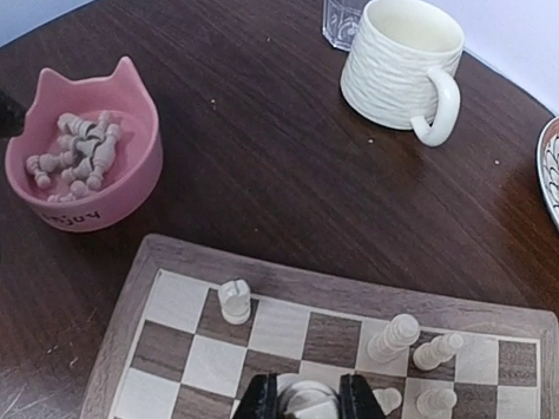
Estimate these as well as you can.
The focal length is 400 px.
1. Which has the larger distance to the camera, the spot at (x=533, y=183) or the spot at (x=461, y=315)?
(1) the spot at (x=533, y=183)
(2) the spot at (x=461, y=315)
(1)
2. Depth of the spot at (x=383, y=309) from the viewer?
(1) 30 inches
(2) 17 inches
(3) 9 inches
(3)
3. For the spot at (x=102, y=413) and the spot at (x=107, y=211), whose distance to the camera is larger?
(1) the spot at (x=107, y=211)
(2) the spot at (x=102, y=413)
(1)
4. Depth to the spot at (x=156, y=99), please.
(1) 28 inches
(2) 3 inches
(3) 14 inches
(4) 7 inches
(3)
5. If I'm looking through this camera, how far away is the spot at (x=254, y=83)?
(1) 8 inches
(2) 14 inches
(2)
